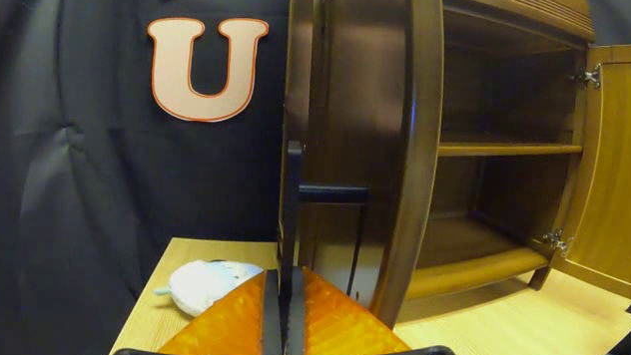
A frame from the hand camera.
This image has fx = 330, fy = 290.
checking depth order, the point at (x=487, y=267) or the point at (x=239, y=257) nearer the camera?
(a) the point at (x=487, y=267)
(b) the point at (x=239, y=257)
(a)
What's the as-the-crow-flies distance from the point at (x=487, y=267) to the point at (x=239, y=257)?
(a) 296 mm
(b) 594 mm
(b)
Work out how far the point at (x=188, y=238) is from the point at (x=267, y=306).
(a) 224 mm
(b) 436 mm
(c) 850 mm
(c)
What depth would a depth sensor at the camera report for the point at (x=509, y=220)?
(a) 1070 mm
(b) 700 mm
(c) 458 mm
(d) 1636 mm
(b)
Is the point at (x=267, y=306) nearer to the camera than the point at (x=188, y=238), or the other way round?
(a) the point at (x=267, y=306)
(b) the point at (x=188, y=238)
(a)
